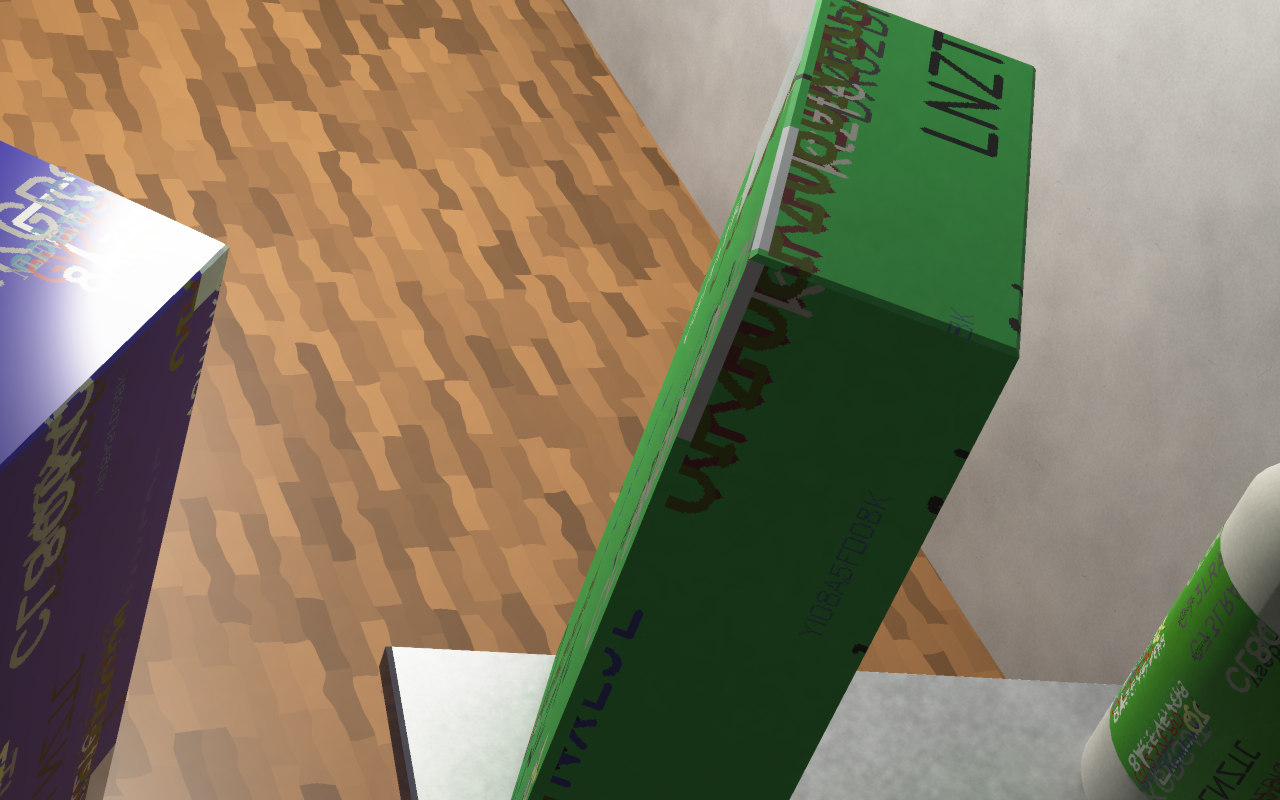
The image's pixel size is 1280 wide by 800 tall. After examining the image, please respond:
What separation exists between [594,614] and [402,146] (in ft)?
1.855

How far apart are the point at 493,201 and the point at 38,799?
1.377 feet

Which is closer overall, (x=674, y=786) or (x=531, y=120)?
(x=674, y=786)

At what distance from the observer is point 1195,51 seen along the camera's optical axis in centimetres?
65.5

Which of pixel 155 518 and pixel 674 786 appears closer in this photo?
pixel 674 786

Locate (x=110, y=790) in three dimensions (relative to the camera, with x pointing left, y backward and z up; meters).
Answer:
(0.146, -0.593, -0.108)

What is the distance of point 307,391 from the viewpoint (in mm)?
750

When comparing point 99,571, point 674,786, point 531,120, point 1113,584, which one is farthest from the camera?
point 531,120

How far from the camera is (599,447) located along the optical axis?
2.542 feet

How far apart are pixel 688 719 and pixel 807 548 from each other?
0.040m

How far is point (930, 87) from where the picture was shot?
0.336 meters

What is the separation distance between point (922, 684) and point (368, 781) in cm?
21.1

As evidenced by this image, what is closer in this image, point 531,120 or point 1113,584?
point 1113,584

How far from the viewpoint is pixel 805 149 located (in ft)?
1.014

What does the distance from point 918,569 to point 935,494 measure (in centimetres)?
48.3

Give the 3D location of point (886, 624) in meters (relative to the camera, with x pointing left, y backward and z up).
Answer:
(-0.085, -0.747, -0.078)

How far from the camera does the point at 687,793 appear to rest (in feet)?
1.119

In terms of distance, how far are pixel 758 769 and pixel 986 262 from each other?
0.294 feet

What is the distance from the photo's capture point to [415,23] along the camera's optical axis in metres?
0.971

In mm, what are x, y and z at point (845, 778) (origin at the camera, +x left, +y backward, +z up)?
(-42, -443, -78)

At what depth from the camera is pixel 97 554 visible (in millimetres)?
464

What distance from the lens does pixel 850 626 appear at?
316mm

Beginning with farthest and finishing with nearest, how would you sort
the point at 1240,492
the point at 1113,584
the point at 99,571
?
1. the point at 1113,584
2. the point at 1240,492
3. the point at 99,571
